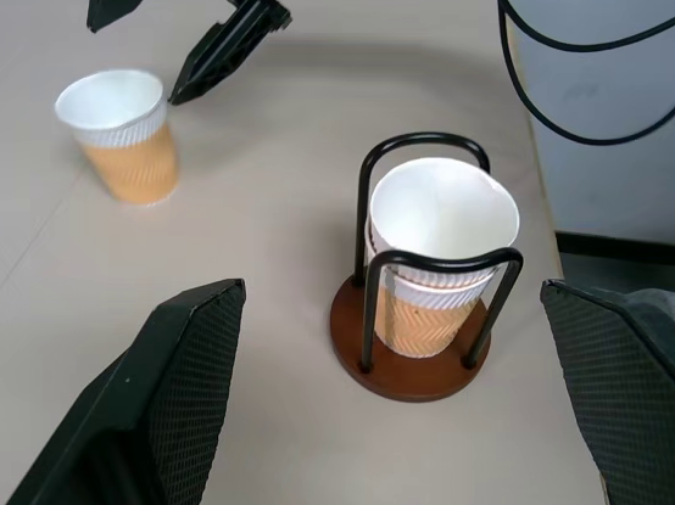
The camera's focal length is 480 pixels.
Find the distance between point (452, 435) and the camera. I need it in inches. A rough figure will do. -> 11 in
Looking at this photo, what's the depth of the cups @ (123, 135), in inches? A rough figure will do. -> 13 in
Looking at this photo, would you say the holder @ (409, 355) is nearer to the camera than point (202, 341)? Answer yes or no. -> No
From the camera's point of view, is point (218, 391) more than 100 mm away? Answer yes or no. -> No
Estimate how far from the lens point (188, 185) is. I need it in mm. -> 407 mm
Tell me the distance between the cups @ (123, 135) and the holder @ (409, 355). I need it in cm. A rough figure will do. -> 24 cm
